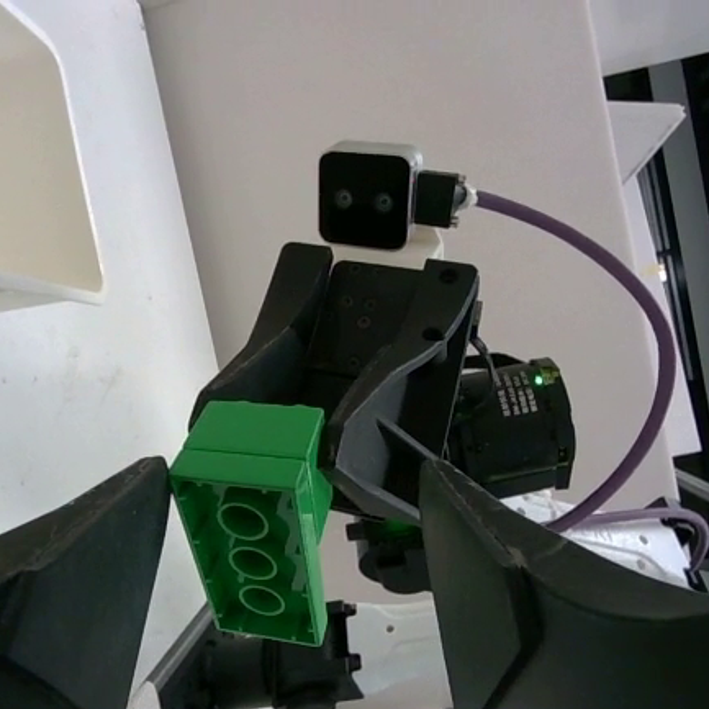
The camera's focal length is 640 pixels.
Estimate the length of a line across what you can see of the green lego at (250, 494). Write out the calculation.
True span ≈ 6.3 cm
Edges: (245, 632), (254, 403)
Apparent span = √((254 - 245)² + (632 - 403)²) = 229 px
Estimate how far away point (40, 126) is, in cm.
33.2
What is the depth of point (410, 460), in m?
0.227
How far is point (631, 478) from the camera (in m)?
0.820
